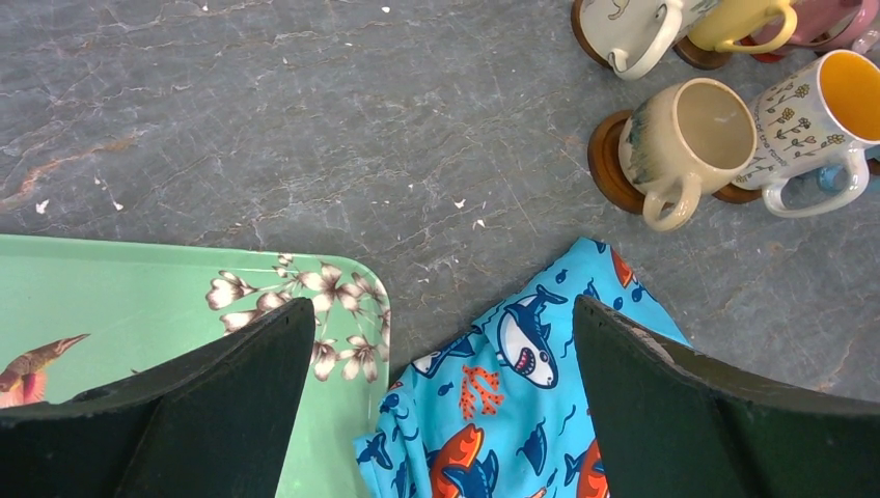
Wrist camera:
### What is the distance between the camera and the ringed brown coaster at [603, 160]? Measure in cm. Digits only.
43

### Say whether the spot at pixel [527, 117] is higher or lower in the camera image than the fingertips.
higher

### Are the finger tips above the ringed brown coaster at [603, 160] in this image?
no

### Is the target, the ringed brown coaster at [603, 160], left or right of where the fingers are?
right

